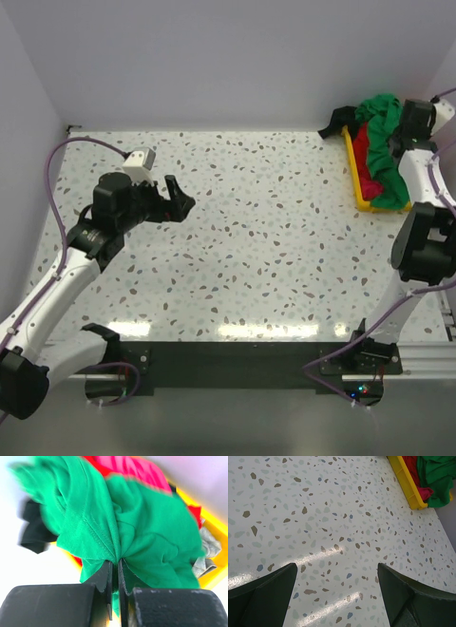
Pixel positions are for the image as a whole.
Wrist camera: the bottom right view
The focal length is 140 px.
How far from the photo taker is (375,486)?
1.783 feet

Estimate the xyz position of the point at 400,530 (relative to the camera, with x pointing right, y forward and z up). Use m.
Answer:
(0.218, 0.533, 0.046)

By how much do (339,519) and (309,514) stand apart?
93 millimetres

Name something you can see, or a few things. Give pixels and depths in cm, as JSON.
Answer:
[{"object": "green shirt", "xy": [438, 477], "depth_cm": 51.8}]

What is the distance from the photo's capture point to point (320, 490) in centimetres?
43.5

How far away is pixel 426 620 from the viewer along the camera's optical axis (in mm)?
63

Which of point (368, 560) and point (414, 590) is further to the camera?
point (368, 560)

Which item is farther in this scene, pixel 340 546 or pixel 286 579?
pixel 340 546

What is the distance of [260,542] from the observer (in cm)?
32.7

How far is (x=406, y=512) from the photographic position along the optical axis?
22.73 inches

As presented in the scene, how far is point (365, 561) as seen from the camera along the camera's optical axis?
429mm

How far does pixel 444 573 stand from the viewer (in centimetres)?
56.7

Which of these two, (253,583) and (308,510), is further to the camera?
(308,510)

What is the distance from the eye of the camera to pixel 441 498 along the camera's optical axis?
558 millimetres

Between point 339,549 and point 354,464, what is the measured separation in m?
0.347

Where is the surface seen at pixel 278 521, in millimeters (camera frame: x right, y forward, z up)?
(-171, 357, 55)

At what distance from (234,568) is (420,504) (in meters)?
0.621

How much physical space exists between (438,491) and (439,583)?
1.190 feet
